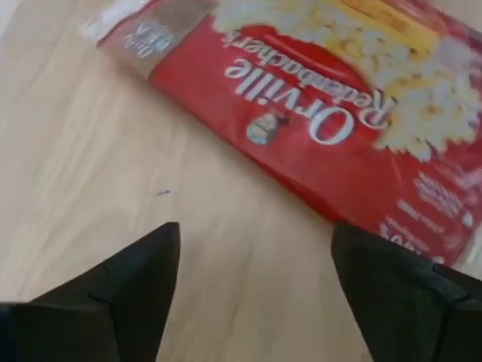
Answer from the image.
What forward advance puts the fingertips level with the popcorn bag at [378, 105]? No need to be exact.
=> 30 millimeters
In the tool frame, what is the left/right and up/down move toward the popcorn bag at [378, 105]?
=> Right 47 millimeters / up 41 millimeters
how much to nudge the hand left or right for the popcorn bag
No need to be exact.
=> Right 47 millimeters
